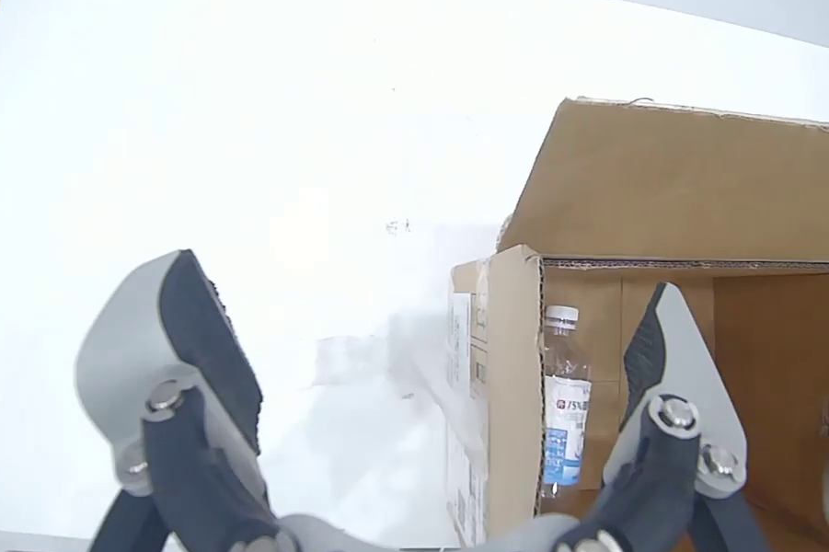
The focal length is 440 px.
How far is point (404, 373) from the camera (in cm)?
43.6
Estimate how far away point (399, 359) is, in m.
0.436
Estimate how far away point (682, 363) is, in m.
0.095
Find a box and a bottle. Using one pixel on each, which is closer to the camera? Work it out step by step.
Box: pixel (766, 219), depth ~ 26.7 cm
Bottle: pixel (567, 371), depth ~ 40.4 cm
Depths: 26.7 < 40.4
Closer: box
